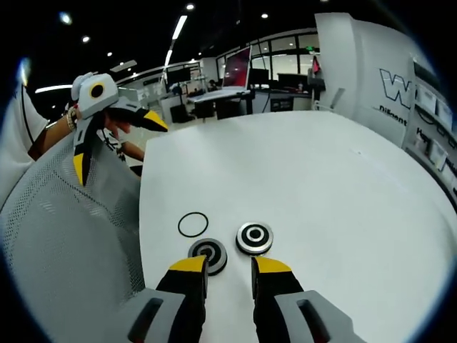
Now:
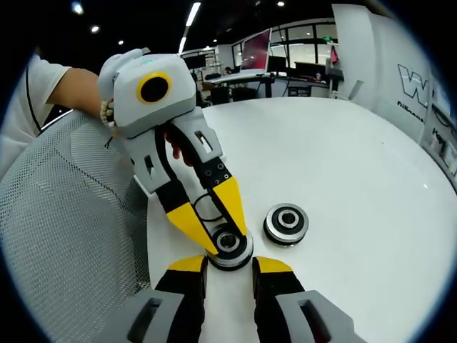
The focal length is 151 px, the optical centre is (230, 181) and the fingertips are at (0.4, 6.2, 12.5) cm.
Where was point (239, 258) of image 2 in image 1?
[214, 266]
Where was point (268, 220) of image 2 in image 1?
[238, 235]
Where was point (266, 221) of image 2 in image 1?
[237, 236]
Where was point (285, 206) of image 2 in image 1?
[253, 223]
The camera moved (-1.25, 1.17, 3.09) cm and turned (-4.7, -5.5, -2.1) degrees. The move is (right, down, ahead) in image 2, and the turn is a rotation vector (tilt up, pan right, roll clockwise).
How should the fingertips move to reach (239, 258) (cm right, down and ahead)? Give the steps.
In image 1: (214, 266)
Lens distortion: too large to triangulate
Depth ≈ 11.1 cm
Right of the camera ≈ 0.7 cm
Down from the camera ≈ 6.2 cm
From the fingertips = (right, down, depth) - fingertips = (0.7, 6.2, 11.1) - (0.4, 6.2, 12.5) = (0.3, 0.0, -1.4) cm
Is that point where the fingertips would close? yes
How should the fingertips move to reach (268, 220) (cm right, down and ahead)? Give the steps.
In image 1: (238, 235)
Lens distortion: too large to triangulate
Depth ≈ 13.4 cm
Right of the camera ≈ 3.5 cm
Down from the camera ≈ 3.6 cm
From the fingertips = (right, down, depth) - fingertips = (3.5, 3.6, 13.4) - (0.4, 6.2, 12.5) = (3.1, -2.6, 0.9) cm
Is that point where the fingertips would close? no
